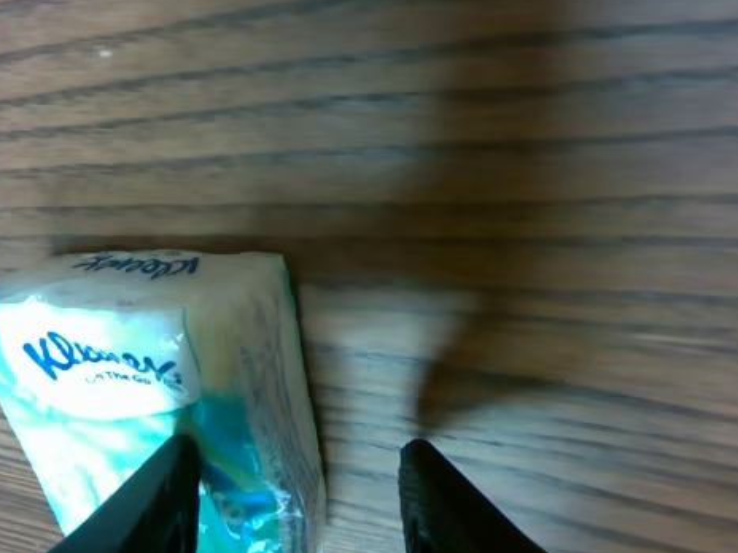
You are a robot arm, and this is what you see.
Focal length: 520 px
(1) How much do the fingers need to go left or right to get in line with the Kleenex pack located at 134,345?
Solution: 27 millimeters left
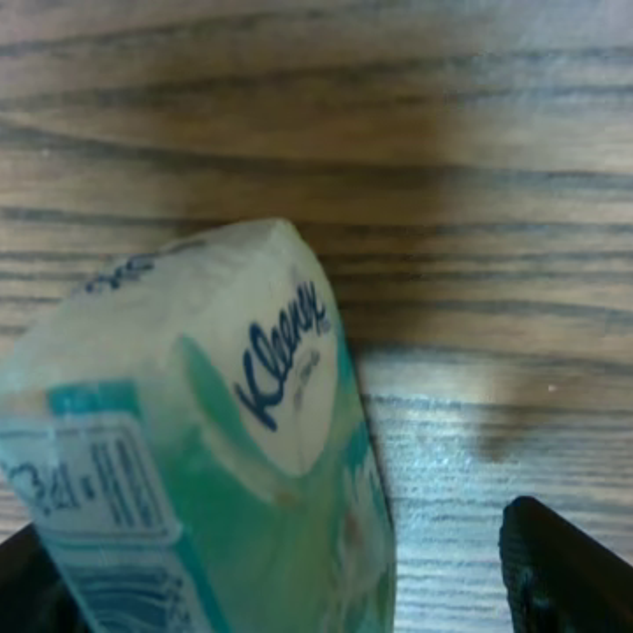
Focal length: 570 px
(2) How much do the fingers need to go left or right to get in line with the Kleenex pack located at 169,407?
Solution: 14 millimeters left
